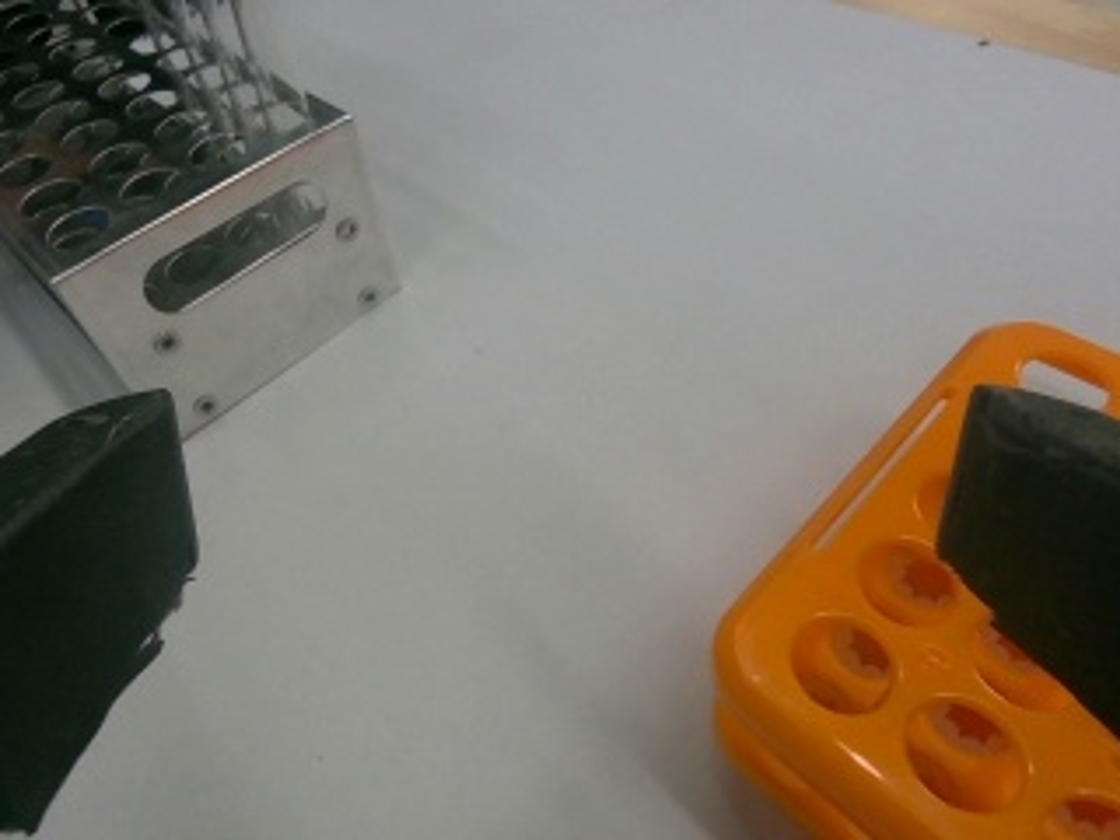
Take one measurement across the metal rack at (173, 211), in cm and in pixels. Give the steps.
True span ≈ 9.1 cm
Opposite edges: (23, 259), (254, 61)
Span in the image = √((254 − 23)² + (259 − 61)²) = 304 px
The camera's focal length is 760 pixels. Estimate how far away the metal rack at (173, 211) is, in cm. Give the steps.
Distance from the camera = focal length × true span / span in the image = 760 × 9.1 / 304 = 22.8 cm
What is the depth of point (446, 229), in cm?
31.4
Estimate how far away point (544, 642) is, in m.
0.20
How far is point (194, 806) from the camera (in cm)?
18.6
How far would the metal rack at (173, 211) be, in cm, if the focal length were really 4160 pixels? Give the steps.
Distance from the camera = focal length × true span / span in the image = 4160 × 9.1 / 304 = 124.5 cm
